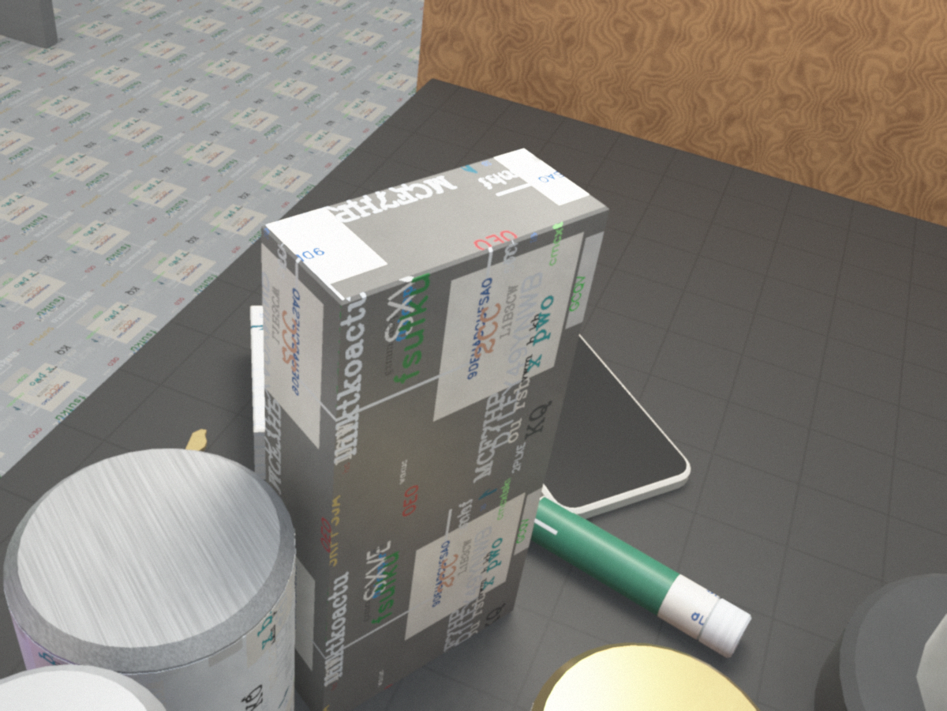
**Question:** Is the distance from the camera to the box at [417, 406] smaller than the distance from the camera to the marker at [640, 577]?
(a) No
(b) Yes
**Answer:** (b) Yes

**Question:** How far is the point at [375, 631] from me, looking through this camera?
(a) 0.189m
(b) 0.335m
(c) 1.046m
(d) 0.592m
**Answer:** (b) 0.335m

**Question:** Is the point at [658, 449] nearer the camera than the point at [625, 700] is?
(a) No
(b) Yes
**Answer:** (a) No

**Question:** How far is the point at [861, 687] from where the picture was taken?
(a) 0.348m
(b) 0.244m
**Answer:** (a) 0.348m

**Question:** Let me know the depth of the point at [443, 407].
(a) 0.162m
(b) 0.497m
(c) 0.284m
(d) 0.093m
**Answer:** (c) 0.284m

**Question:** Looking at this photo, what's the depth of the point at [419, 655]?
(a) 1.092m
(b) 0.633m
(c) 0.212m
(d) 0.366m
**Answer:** (d) 0.366m

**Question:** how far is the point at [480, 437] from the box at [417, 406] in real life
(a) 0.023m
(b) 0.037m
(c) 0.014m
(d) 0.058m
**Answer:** (b) 0.037m

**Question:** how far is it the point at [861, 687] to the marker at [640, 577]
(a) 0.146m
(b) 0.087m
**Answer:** (b) 0.087m

